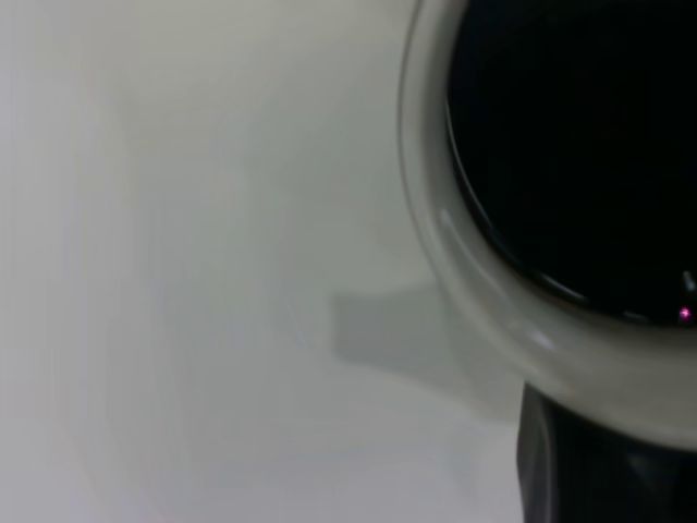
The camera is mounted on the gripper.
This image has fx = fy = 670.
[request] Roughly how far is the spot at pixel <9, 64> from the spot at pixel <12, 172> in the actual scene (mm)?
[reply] 73 millimetres
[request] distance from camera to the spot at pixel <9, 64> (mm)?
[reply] 450 millimetres
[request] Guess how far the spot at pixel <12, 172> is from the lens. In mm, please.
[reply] 473 millimetres
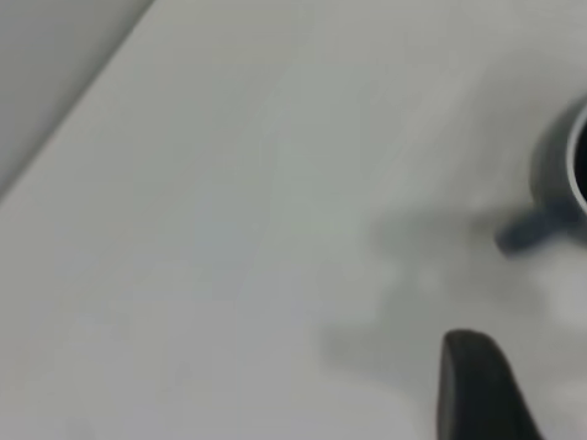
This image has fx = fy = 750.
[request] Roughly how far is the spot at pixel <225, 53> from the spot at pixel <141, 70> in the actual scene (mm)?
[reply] 76 millimetres
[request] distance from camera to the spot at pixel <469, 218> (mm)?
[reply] 561 millimetres
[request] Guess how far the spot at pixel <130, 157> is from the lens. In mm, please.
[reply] 638 millimetres
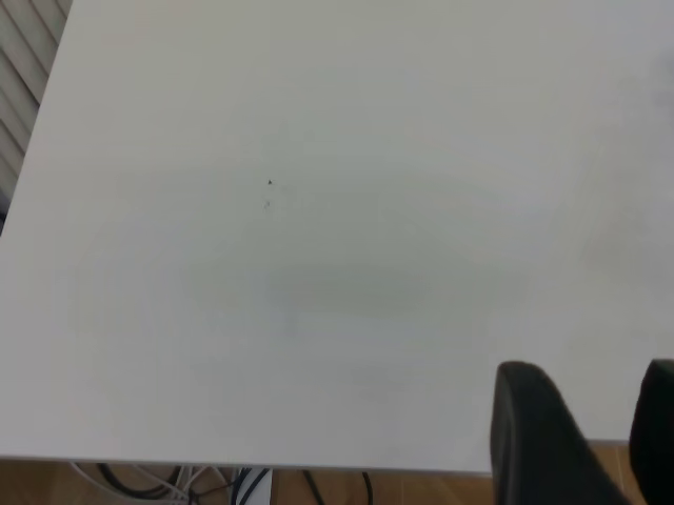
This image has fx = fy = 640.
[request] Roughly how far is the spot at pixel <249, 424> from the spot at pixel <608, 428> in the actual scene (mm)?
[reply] 260 millimetres
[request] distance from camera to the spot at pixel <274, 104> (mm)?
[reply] 604 millimetres
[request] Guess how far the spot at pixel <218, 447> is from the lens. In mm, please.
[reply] 467 millimetres
